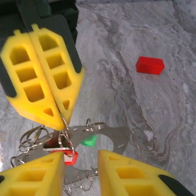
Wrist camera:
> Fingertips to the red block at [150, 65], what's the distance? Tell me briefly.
36.0 cm from the fingertips.
